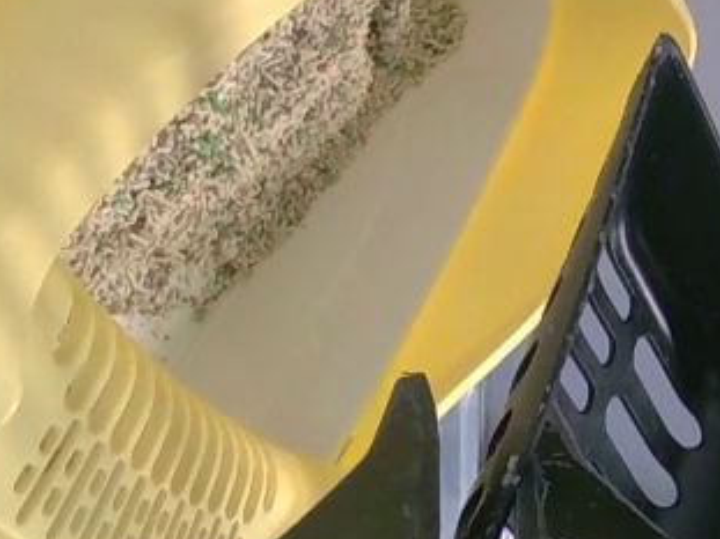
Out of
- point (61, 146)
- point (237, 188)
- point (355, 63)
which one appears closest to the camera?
point (61, 146)

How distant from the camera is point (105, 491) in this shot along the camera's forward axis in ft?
0.789

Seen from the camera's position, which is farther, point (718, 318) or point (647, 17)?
point (647, 17)

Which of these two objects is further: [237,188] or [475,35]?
[475,35]

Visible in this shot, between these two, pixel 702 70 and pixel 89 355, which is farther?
pixel 702 70

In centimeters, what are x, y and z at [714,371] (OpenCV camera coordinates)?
(7.9, 2.3, 19.3)

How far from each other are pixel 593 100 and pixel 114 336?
272 millimetres

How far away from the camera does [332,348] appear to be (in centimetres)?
39.3

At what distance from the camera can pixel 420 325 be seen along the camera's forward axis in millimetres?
393

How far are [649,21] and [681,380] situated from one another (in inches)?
10.05

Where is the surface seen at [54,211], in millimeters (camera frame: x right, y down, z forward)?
(-55, -11, 175)

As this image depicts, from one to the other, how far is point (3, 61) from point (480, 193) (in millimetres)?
276

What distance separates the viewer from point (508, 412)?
0.397 ft

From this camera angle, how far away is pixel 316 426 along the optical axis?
1.222 feet

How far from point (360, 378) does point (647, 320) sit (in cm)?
21.1

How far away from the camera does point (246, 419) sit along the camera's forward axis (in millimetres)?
377

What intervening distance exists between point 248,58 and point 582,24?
0.175 meters

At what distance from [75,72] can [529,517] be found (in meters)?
0.127

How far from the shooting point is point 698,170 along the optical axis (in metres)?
0.160

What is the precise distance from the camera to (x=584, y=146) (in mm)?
415

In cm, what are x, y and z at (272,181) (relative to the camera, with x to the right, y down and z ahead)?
(-3.7, -3.8, 40.2)

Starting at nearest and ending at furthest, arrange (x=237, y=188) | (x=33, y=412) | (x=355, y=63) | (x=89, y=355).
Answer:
(x=33, y=412) < (x=89, y=355) < (x=237, y=188) < (x=355, y=63)

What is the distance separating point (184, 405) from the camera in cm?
27.4
